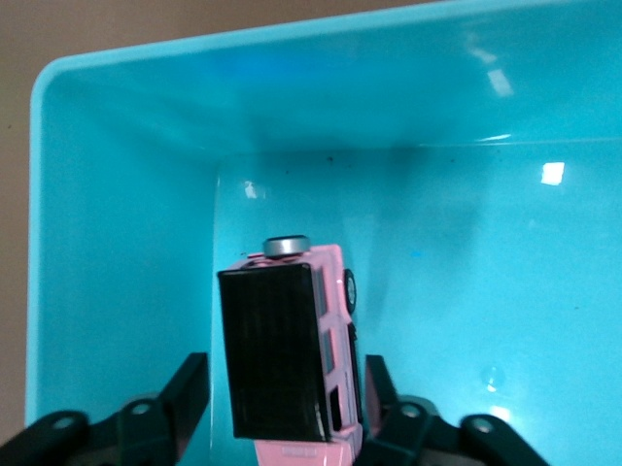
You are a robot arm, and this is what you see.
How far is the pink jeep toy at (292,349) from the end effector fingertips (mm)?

About 29 mm from the pink jeep toy at (292,349).

